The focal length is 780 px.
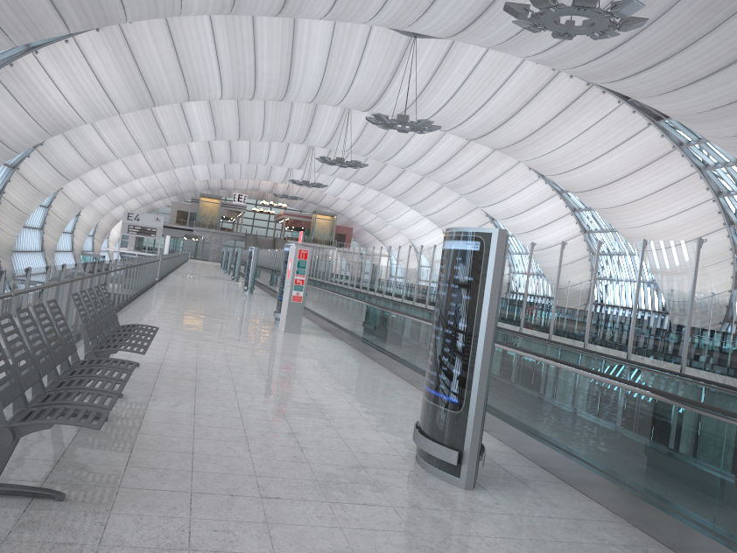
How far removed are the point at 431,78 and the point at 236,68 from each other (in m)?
11.0

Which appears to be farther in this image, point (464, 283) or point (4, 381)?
point (464, 283)

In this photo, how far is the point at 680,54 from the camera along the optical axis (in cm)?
2997

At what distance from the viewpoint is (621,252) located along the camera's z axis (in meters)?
8.91

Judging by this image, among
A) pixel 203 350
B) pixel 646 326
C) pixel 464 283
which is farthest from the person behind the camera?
pixel 203 350

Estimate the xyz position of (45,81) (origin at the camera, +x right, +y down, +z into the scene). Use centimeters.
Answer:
(-1685, -1015, 4023)

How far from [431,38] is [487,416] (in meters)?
35.8

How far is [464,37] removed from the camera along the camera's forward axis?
3319 centimetres

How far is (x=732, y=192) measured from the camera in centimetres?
4596

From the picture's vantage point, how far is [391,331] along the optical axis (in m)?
12.6

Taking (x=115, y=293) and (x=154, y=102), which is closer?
(x=115, y=293)

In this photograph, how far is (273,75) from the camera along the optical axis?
44.2 meters

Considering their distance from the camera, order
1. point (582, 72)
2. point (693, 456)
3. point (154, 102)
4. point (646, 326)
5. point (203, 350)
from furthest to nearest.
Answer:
point (154, 102), point (582, 72), point (203, 350), point (646, 326), point (693, 456)

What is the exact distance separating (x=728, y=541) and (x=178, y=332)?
10265 millimetres

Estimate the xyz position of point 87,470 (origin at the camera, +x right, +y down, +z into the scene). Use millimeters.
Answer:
(-1736, 1195, 4826)

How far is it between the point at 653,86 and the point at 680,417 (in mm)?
31290

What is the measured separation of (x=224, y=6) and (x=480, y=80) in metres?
18.4

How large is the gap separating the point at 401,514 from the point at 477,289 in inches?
67.2

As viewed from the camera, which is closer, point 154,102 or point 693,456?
point 693,456

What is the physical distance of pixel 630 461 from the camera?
555 cm

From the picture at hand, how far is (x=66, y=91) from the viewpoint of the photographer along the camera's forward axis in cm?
4138

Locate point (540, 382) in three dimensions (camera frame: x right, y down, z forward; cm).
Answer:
(157, 97, 710)

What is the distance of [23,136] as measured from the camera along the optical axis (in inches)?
1705
